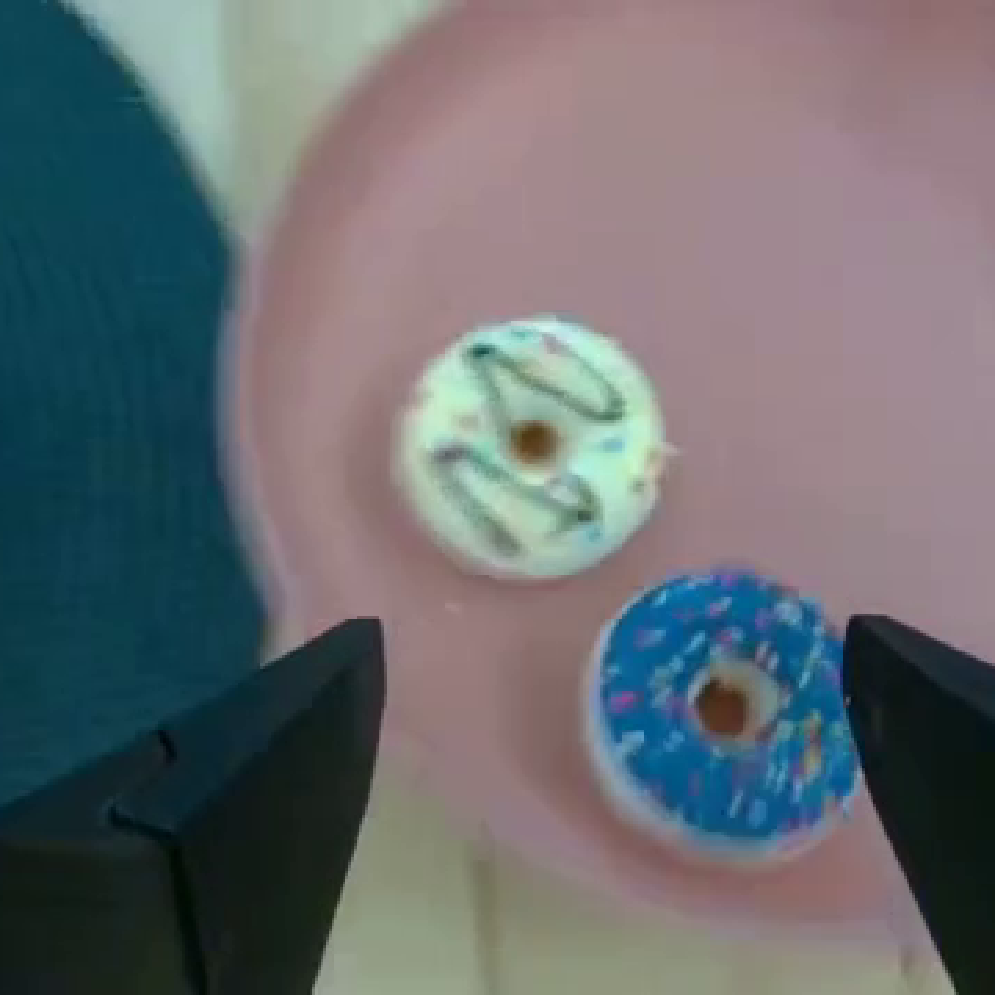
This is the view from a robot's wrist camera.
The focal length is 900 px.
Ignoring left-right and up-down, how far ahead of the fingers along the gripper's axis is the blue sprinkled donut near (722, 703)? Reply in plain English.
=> 2.7 cm forward.
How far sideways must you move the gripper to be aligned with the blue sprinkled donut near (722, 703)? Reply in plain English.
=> Roughly 1.9 cm right for the blue sprinkled donut near (722, 703).
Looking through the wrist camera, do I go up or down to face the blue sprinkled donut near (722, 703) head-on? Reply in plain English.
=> That's a move down.
